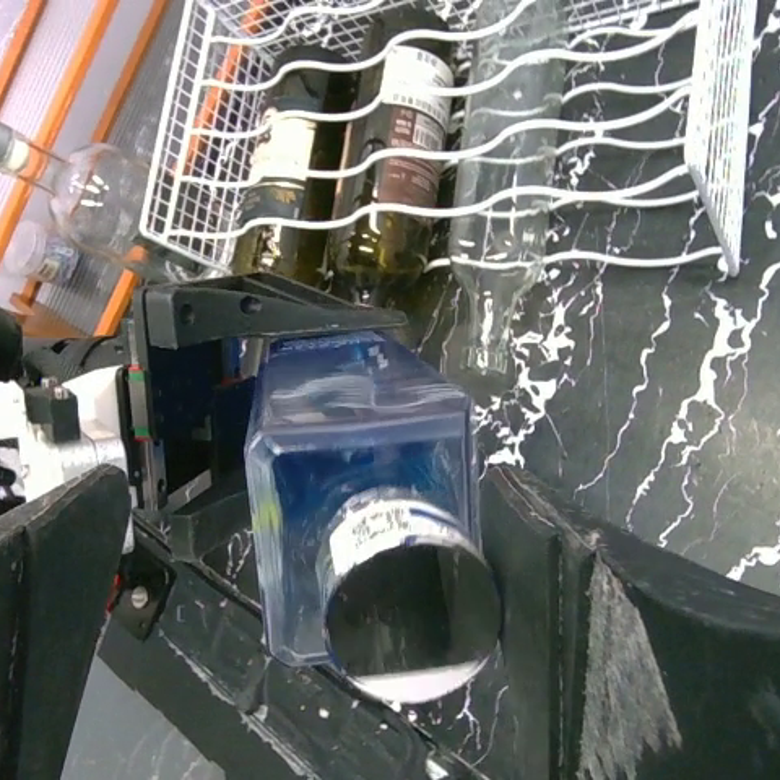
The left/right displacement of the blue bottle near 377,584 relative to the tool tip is 0.5 inches to the right.
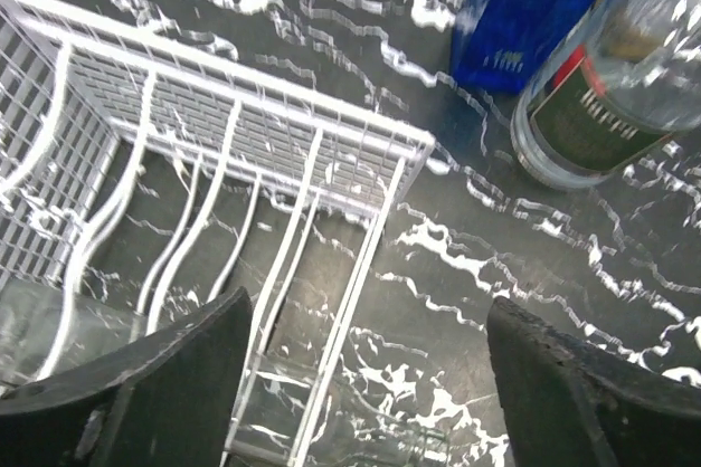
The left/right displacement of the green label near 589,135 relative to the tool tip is 5.3 inches to the right.
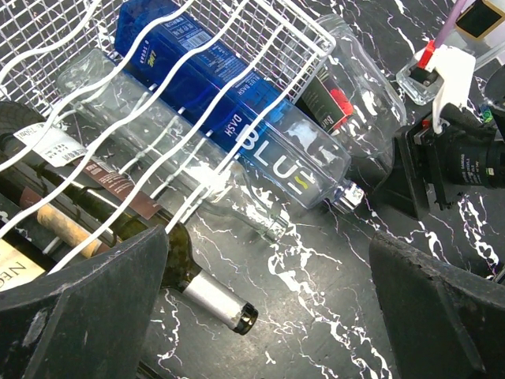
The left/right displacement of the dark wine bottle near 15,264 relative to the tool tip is 7.5 inches to the left.
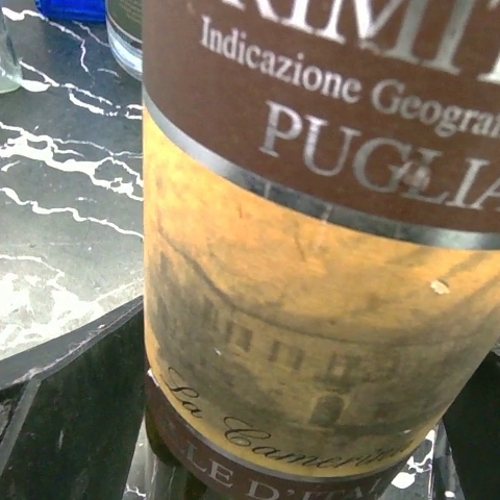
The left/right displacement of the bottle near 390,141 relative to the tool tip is 0.5 inches to the right.
